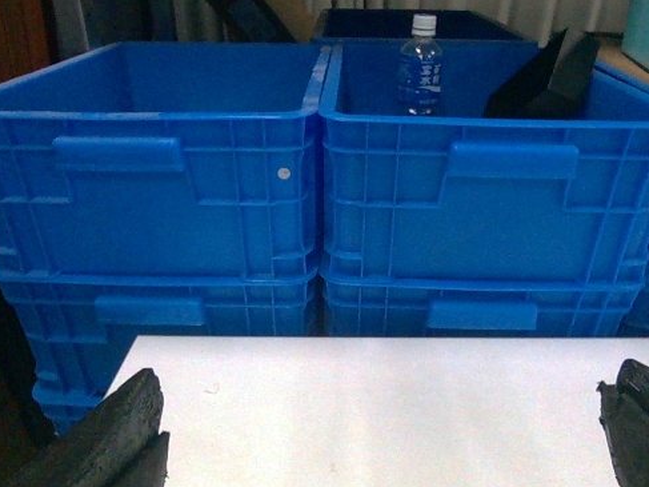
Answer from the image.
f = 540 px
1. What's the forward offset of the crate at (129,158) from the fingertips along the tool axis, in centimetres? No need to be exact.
34 cm.
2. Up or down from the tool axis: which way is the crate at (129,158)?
Down.
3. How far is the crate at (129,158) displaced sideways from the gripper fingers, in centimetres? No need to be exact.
Left: 17 cm.
